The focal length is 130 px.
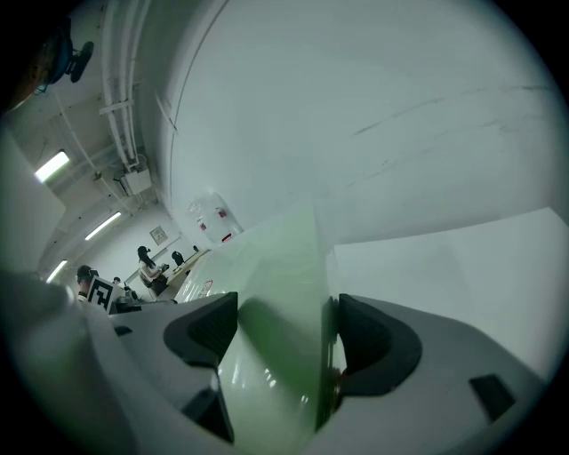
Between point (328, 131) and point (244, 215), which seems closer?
point (328, 131)

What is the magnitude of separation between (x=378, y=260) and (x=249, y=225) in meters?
0.991

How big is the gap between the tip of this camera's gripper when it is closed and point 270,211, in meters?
0.780

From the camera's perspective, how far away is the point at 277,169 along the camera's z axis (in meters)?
0.655

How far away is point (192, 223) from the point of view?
232.1 cm

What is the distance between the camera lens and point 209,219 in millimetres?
1087

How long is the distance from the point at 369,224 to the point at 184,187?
2.102m

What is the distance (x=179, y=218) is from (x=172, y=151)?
2275mm

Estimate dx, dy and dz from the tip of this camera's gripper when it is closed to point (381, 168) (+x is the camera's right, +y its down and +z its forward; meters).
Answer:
(0.357, -0.265, 0.295)

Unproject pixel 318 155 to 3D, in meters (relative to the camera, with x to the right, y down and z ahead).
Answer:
(0.139, -0.294, 0.509)

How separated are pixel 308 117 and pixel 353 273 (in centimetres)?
56.3

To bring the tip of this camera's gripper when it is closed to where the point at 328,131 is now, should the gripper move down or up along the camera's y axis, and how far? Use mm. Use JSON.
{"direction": "up", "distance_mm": 415}

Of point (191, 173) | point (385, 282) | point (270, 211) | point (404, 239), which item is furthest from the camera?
point (191, 173)

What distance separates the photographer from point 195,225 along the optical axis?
2.240m

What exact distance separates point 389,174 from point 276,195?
0.563m

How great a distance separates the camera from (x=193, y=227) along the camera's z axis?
241.5 centimetres

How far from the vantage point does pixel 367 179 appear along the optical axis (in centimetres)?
45.3

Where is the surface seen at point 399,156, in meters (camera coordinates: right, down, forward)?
(0.391, -0.240, 0.344)

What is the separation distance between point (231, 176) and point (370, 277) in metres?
0.973

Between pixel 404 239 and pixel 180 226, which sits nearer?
pixel 404 239

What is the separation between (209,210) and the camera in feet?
3.578

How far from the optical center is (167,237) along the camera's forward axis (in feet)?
12.568

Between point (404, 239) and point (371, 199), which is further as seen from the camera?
point (371, 199)

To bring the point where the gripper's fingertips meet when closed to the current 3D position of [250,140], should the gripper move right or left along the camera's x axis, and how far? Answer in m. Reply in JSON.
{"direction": "left", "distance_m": 0.180}

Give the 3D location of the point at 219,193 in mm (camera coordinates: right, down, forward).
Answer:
(-589, -301, 1109)

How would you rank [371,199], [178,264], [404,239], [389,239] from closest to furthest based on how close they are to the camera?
[404,239] < [389,239] < [371,199] < [178,264]

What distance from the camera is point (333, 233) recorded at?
687 mm
